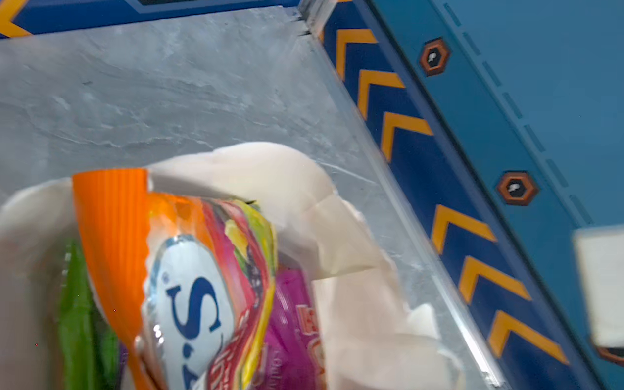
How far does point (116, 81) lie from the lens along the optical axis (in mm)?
402

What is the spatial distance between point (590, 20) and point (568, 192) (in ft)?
0.537

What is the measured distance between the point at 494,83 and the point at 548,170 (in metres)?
0.115

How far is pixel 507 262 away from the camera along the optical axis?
52.1 centimetres

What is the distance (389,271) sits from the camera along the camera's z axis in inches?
5.98

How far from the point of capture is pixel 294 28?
602 mm

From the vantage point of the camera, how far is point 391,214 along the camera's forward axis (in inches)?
20.64

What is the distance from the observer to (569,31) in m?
0.422

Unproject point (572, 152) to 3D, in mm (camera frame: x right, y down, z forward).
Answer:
(277, -39, 442)

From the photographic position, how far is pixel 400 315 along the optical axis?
148 millimetres

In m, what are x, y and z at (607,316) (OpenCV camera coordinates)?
(0.077, 0.031, 0.105)

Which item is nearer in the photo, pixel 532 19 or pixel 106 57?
pixel 106 57

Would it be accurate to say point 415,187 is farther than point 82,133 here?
Yes

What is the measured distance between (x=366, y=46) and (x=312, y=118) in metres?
0.166

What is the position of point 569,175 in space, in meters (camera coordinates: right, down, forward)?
(0.280, -0.016, 0.448)

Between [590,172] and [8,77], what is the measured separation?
66.3 centimetres

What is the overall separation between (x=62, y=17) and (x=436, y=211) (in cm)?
60.0

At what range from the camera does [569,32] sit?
0.421m

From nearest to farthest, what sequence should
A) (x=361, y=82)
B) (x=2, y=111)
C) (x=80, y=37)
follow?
1. (x=2, y=111)
2. (x=80, y=37)
3. (x=361, y=82)

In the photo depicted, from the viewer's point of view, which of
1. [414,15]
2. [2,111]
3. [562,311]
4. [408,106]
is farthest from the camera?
[408,106]

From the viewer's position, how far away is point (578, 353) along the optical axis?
1.583ft

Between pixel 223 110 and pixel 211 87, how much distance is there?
0.038m
